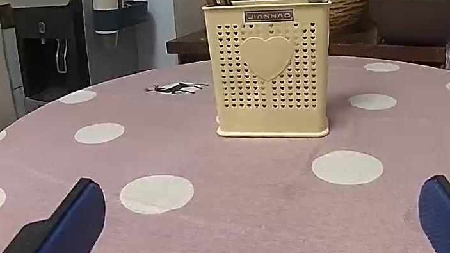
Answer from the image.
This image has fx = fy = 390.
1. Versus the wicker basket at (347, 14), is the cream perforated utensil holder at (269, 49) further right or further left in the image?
Left
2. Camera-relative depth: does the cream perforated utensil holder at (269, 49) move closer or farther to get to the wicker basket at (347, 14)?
Farther
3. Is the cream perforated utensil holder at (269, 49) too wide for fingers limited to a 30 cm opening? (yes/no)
No
